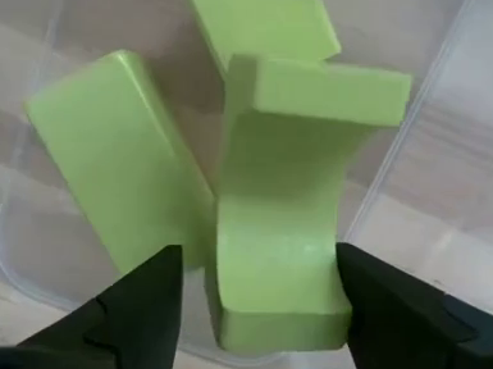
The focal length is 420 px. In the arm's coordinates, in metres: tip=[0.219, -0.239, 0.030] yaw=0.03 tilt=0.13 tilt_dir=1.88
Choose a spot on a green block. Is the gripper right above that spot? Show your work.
Green block: pixel (282, 215)
Spot straight below the gripper: (263, 260)
Error right in the image ≈ 0.003 m
Error up in the image ≈ 0.015 m
Image right, in the arm's axes = (cos(yaw), sin(yaw)) = (cos(0.03), sin(0.03)) = (1.000, 0.030)
Image up, in the arm's axes = (-sin(yaw), cos(yaw)) = (-0.030, 1.000)
Move = error right × image right + error up × image up = 0.003 × (1.000, 0.030) + 0.015 × (-0.030, 1.000) = (0.003, 0.015) m
Target = tip + move = (0.219, -0.239) + (0.003, 0.015) = (0.222, -0.224) m
Distance to move = √(0.003² + 0.015²) = 0.015 m
Lined up (within 0.02 m)? 0.015 < 0.02, so yes
